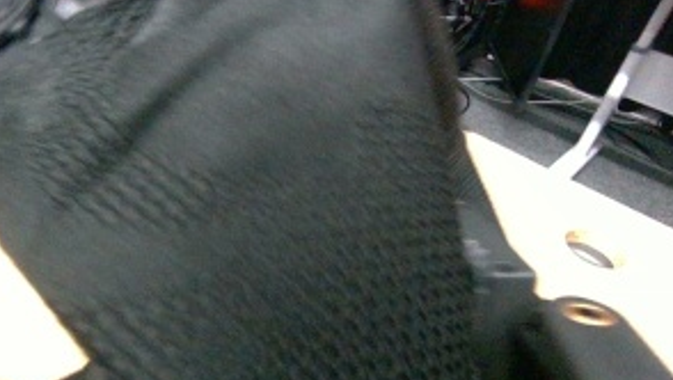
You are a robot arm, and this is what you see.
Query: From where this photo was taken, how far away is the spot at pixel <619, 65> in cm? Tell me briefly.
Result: About 188.1 centimetres from the camera.
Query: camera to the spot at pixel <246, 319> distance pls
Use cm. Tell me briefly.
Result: Looks like 6.3 centimetres.
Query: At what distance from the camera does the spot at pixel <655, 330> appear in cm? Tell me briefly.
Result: That's 38.3 centimetres.
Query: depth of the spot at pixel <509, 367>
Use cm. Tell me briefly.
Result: It's roughly 7.9 centimetres from the lens.
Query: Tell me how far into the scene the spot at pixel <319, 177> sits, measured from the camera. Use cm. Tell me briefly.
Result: That's 7.2 centimetres.
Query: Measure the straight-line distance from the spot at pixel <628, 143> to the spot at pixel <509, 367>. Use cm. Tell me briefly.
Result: The distance is about 206.6 centimetres.
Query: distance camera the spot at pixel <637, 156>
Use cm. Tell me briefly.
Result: That's 185.2 centimetres.
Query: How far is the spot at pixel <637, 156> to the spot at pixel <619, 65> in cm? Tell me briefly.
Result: 33.3 centimetres
